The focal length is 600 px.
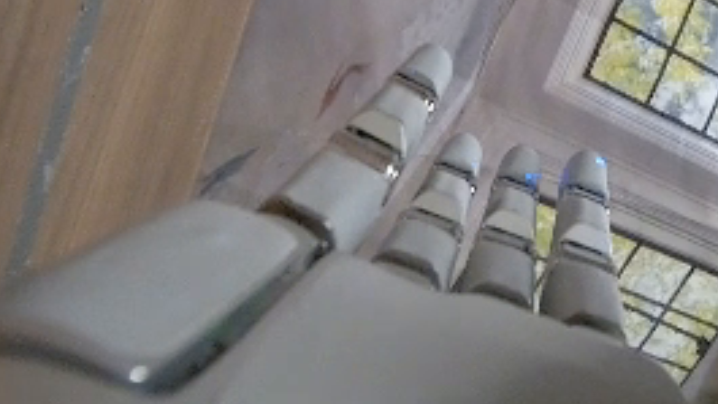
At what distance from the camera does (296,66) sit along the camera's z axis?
1.799 feet

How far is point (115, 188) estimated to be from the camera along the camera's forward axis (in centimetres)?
40.9

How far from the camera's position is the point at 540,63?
1.713 ft

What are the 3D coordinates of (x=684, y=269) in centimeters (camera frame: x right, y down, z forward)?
(33.1, 6.8, 56.3)

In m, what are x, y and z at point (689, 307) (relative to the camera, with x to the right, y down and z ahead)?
(0.344, 0.107, 0.576)

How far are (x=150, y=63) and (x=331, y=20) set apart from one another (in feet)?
0.622

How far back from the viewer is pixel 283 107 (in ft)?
1.828

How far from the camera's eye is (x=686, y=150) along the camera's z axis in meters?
0.528

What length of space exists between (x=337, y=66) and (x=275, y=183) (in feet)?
0.361

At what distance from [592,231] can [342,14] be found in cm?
42.4

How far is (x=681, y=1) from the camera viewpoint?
49.2 cm

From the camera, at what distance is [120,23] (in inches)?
13.01

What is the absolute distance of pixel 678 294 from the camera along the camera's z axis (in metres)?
0.572

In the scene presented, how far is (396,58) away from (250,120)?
0.439ft

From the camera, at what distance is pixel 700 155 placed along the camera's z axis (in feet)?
1.735

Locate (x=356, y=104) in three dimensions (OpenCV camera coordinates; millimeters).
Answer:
(1, -80, 547)
